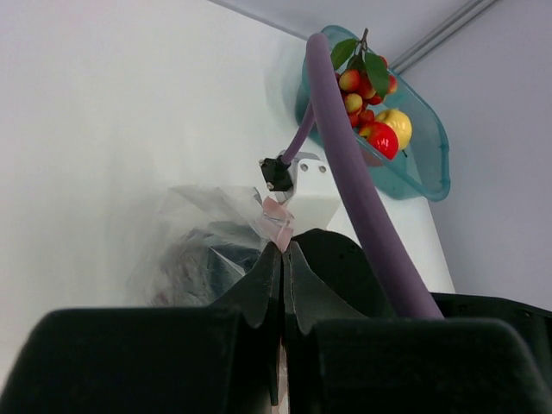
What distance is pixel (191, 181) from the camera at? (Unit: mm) 436
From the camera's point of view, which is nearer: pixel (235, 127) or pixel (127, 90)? pixel (127, 90)
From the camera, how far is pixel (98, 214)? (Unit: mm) 358
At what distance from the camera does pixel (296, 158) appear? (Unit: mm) 239
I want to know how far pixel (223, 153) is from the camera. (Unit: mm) 480
